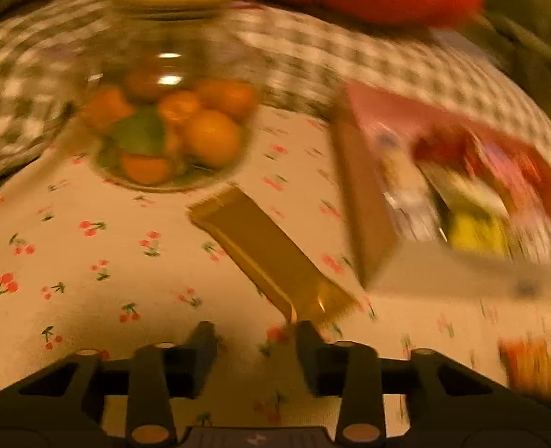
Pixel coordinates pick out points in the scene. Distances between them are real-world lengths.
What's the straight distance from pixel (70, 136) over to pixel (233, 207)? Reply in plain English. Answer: That's roughly 14.2 cm.
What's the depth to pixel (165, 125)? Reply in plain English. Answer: Around 21.1 cm.
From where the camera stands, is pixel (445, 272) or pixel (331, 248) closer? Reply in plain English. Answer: Pixel (445, 272) is nearer the lens.
